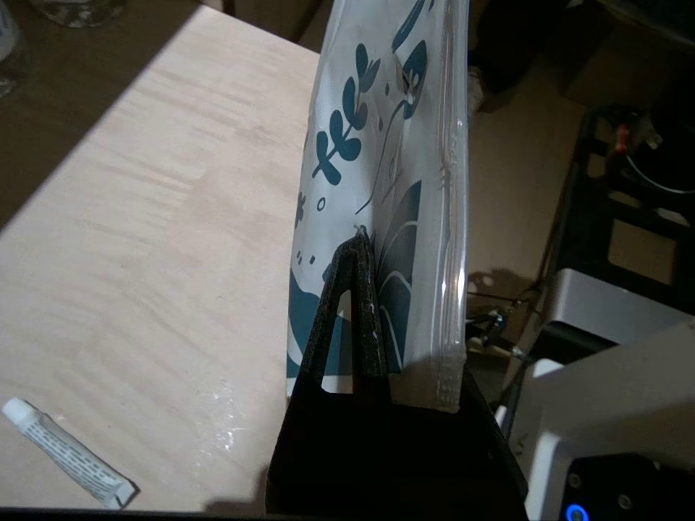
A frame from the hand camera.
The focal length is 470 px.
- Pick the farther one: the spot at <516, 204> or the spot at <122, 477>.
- It's the spot at <516, 204>.
